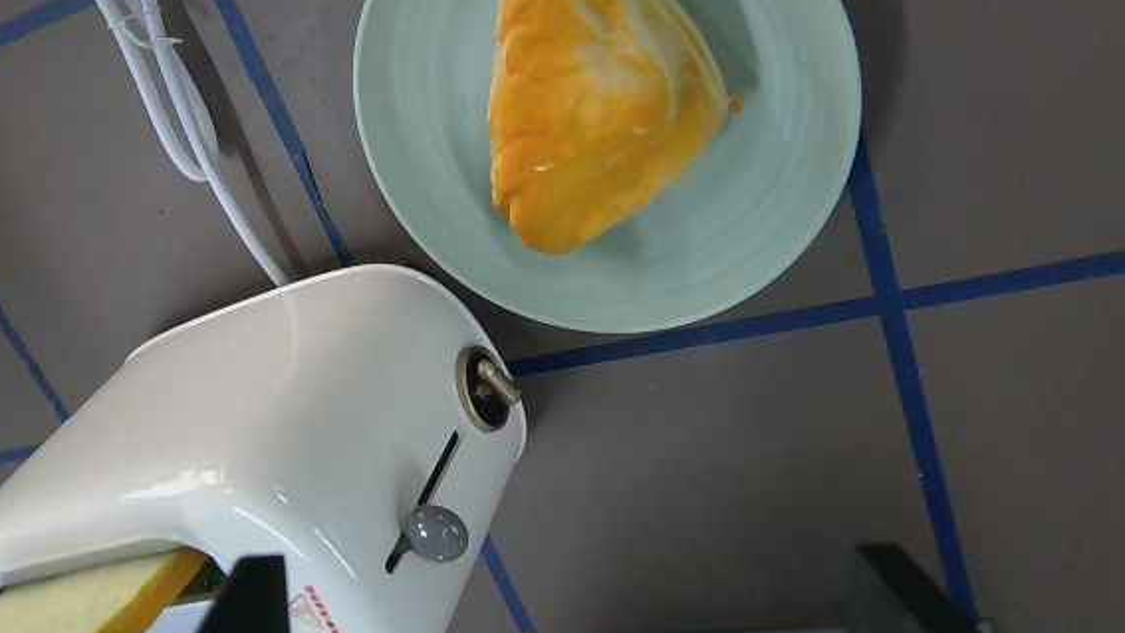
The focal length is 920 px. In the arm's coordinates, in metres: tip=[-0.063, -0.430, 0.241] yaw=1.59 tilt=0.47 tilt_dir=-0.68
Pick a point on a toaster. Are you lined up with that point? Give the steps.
Toaster: at (328, 423)
Going straight down, the gripper lands at: (702, 156)
Gap right in the picture ~ -0.121 m
Gap up in the picture ~ -0.088 m
Picture right, in the arm's axes = (cos(yaw), sin(yaw)) = (cos(1.59), sin(1.59)) = (-0.019, 1.000)
Picture up, in the arm's axes = (-sin(yaw), cos(yaw)) = (-1.000, -0.019)
Move = gap right * picture right + gap up * picture up = -0.121 * (-0.019, 1.000) + (-0.088) * (-1.000, -0.019) = (0.090, -0.119) m
Goal = tip + move = (-0.063, -0.430) + (0.090, -0.119) = (0.027, -0.549) m
Length of the move = sqrt(0.090**2 + (-0.119)**2) = 0.149 m
Lined up (within 0.02 m)? 0.149 >= 0.02, so no
